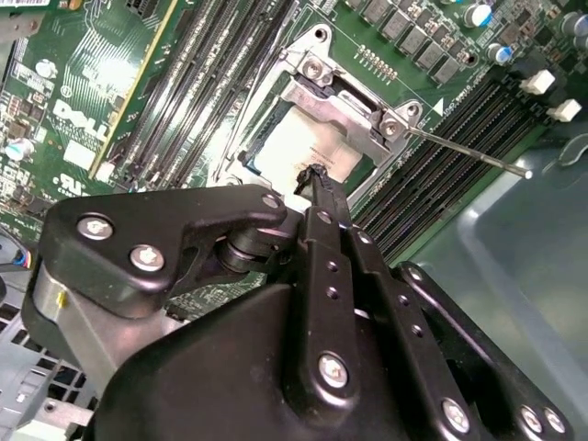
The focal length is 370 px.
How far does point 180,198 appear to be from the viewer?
0.096m

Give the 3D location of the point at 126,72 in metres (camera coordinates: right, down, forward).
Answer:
(-0.077, -0.067, 0.166)

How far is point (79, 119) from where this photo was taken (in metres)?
0.177

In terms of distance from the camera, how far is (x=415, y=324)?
0.292 ft

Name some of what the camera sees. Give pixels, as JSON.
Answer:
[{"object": "thin lever", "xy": [468, 152]}]

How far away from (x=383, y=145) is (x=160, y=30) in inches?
4.32

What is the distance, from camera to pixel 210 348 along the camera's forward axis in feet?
0.218

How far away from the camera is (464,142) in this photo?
18.3 centimetres

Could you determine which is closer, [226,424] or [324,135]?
[226,424]

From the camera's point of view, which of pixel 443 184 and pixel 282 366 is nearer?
pixel 282 366

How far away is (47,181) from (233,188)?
0.140m

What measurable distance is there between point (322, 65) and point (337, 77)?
0.011 meters

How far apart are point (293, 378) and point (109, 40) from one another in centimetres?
16.4

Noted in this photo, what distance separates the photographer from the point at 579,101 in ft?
0.571

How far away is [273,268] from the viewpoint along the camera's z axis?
11.7 centimetres

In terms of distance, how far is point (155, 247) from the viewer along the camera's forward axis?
7.7 cm

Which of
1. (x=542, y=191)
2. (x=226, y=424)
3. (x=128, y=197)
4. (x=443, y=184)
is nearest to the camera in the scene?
(x=226, y=424)

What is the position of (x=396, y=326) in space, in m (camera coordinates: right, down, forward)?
(0.024, 0.026, 0.086)
